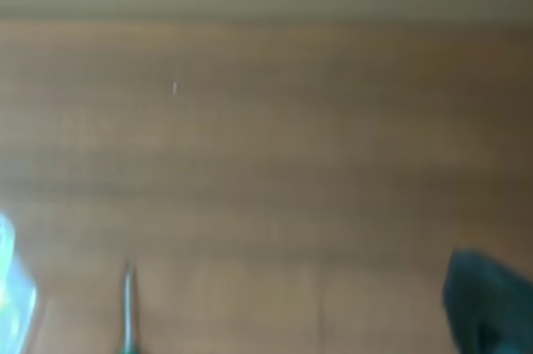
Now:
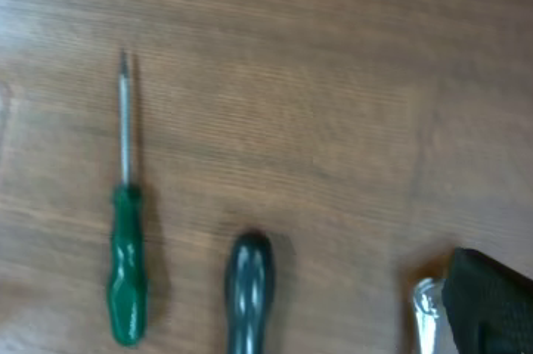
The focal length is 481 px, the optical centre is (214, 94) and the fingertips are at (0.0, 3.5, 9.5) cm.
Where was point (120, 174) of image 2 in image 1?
[124, 345]
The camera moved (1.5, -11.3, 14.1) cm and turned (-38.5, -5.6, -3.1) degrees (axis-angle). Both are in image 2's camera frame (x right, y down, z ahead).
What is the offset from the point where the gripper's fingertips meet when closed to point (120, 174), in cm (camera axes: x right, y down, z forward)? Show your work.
Same point in image 1: (124, 345)
Lens distortion: small
With the camera's turn undone = (124, 345) rotated by (38.5, 5.6, 3.1) degrees = (176, -3)
Parallax in y = -3 - 174 = -177 px
Pixels from centre = -3 - 94 = -97 px
Depth = (focal length · move down - pixels from centre · move ahead) / parallax = (481 · (-11.3) - (-97) · 14.1) / (-177) = (-5435.3 - (-1367.7)) / (-177) = -4067.6 / (-177) = 23.0 cm
Right of the camera = (x - centre x) · depth / focal length = (120 - 214) · 23.0 / 481 = -4.5 cm
Down from the camera = (y - centre y) · depth / focal length = (174 - 94) · 23.0 / 481 = 3.8 cm
From the fingertips = (right, down, depth) - fingertips = (-4.5, 3.8, 23.0) - (0.0, 3.5, 9.5) = (-4.5, 0.3, 13.5) cm
Between the fingers? no
